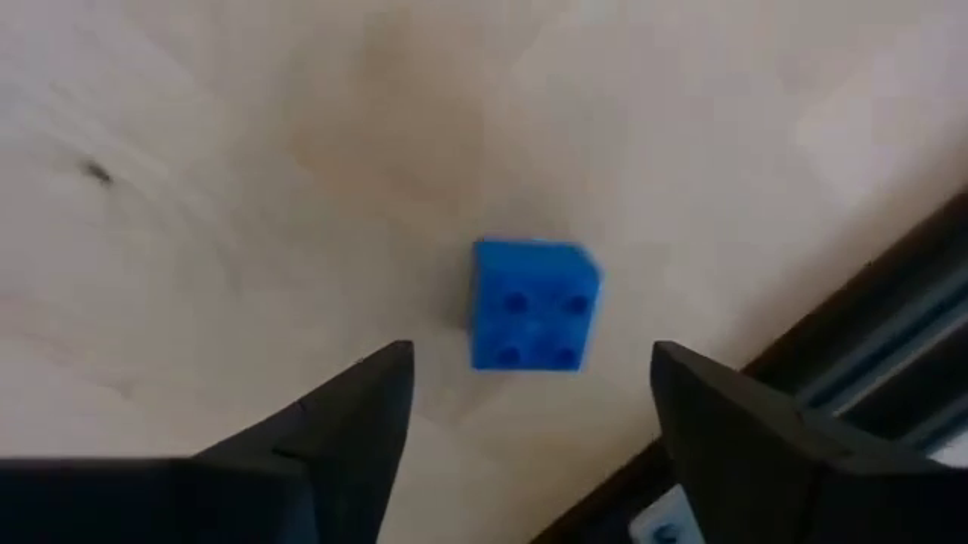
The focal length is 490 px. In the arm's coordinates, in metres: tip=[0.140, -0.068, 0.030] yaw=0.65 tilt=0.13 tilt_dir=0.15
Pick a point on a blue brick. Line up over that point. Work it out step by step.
Blue brick: at (530, 304)
Where the gripper would land: (519, 316)
Gap right in the picture ≈ 0.002 m
Gap up in the picture ≈ 0.003 m
Picture right, in the arm's axes = (cos(yaw), sin(yaw)) = (cos(0.65), sin(0.65)) = (0.796, 0.605)
Picture up, in the arm's axes = (-sin(yaw), cos(yaw)) = (-0.605, 0.796)
Move = gap right × picture right + gap up × picture up = 0.002 × (0.796, 0.605) + 0.003 × (-0.605, 0.796) = (0.000, 0.004) m
Target = tip + move = (0.140, -0.068) + (0.000, 0.004) = (0.140, -0.064) m
Length of the move = √(0.000² + 0.004²) = 0.004 m
Lined up before the move (within 0.02 m)? 0.004 < 0.02, so yes
